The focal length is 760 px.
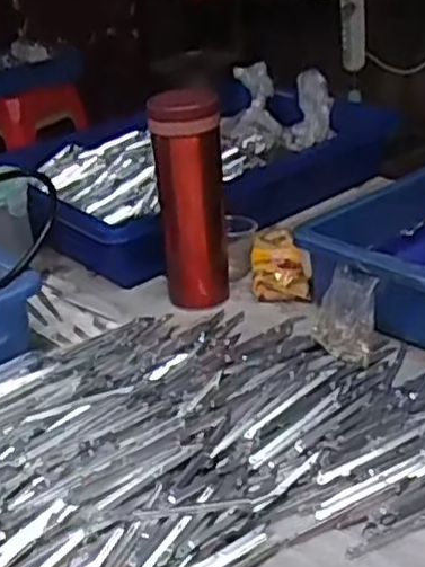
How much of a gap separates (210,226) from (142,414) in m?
0.243

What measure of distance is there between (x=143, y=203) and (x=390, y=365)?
0.298m

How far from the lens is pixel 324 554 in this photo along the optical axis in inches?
16.82

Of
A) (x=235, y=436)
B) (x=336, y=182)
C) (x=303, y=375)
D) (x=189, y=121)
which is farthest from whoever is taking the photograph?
(x=336, y=182)

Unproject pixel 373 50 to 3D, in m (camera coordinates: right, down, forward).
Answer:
(0.379, -0.539, 1.928)

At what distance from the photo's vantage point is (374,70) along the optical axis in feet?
6.649

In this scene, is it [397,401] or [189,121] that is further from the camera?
[189,121]

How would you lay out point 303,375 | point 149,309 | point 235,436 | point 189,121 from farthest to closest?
point 149,309
point 189,121
point 303,375
point 235,436

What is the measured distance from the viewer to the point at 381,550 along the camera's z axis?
1.396ft

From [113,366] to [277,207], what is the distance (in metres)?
0.352

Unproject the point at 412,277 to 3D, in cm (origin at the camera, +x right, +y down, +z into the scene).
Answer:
(14.7, -0.2, 57.3)

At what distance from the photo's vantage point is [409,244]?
76.0 centimetres

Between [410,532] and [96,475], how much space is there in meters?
0.192

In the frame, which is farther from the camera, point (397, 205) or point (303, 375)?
point (397, 205)

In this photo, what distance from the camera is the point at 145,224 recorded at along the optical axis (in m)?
0.731

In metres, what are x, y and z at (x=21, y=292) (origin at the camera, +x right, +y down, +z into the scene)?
(-0.151, 0.008, 0.605)

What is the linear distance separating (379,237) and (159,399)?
1.071 feet

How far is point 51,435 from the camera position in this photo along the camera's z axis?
0.491 meters

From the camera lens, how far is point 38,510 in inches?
17.64

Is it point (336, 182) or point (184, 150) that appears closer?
point (184, 150)

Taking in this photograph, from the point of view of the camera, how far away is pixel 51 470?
46.7 centimetres

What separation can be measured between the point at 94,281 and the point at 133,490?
358mm

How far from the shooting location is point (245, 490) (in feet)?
1.511
